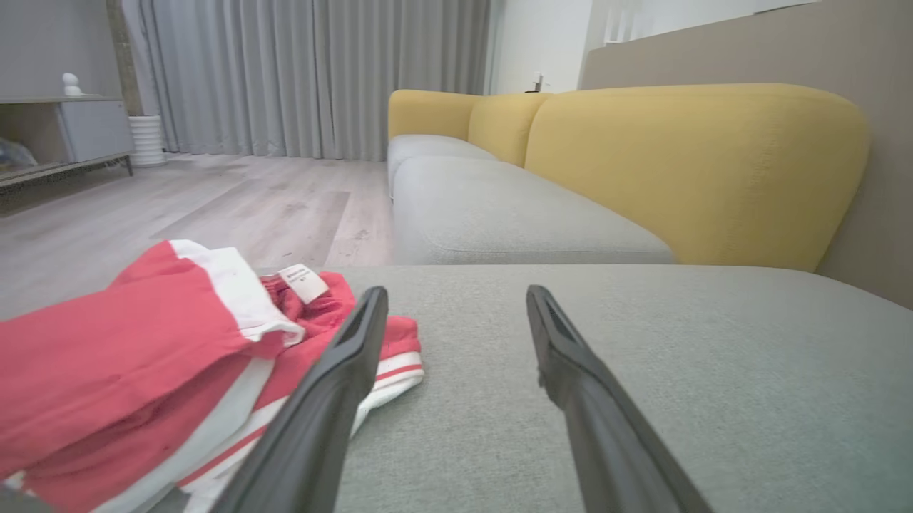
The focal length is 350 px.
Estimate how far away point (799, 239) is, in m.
0.686
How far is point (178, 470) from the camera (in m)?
0.159
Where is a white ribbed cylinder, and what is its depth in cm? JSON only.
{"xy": [147, 157], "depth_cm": 243.8}
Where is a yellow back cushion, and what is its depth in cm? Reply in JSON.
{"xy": [724, 164], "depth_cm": 67.7}
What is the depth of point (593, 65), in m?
1.642
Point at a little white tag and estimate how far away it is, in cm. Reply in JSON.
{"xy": [299, 276], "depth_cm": 28.5}
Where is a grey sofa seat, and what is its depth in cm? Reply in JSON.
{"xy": [480, 212], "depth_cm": 74.4}
